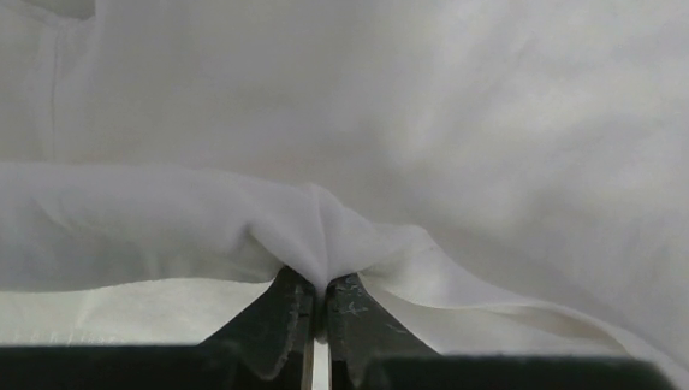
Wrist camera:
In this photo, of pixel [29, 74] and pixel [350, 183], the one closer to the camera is pixel [29, 74].
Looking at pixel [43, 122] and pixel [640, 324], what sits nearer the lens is pixel [43, 122].
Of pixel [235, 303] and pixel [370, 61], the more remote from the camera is pixel [235, 303].
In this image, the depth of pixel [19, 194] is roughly 155 millimetres.
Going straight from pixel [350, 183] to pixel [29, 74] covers 107 millimetres.
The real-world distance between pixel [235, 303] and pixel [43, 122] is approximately 89 millimetres.
